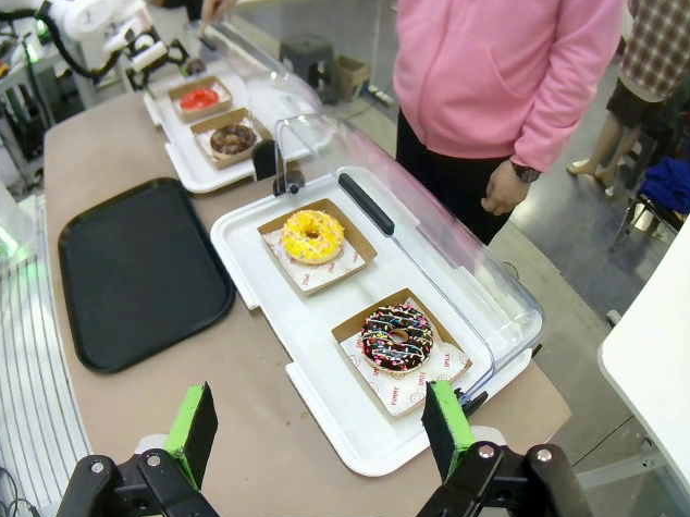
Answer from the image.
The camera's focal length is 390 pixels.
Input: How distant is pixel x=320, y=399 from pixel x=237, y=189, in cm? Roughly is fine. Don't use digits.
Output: forty-two centimetres
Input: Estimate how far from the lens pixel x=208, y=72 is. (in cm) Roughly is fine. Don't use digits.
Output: ninety-four centimetres
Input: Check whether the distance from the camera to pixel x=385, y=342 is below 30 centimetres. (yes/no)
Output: no
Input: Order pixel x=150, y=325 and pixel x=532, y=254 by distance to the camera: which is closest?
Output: pixel x=150, y=325
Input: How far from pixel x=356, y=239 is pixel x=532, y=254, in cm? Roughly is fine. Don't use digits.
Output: one hundred fifty-three centimetres
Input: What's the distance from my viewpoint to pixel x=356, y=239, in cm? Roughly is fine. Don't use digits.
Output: sixty-one centimetres
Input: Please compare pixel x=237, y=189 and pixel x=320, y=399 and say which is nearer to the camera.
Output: pixel x=320, y=399
